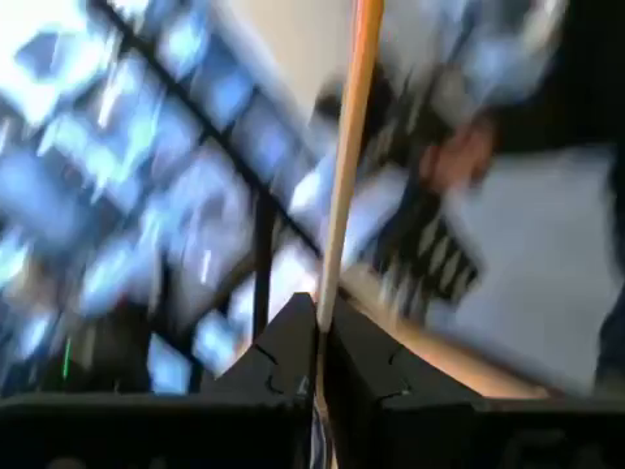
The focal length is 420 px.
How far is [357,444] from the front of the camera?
7.1 cm

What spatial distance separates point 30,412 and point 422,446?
4.0 centimetres

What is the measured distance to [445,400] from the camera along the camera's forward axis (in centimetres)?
5.7

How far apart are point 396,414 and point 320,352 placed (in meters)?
0.04

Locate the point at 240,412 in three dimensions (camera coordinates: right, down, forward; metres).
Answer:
(-0.006, 0.015, 0.034)

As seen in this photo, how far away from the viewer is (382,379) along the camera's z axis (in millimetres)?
64

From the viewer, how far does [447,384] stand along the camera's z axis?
6.2 cm

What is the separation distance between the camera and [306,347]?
0.07 m

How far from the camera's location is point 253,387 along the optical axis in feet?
0.19

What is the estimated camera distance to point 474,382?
48.6 cm

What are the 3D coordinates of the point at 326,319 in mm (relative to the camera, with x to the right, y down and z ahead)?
(3, 18, 87)

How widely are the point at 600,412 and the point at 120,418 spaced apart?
39 mm

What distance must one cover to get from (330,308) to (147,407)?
5.8 cm

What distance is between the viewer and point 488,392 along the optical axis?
18.38 inches

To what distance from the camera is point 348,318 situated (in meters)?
0.09

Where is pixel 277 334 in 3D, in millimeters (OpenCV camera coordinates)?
(-7, 19, 79)
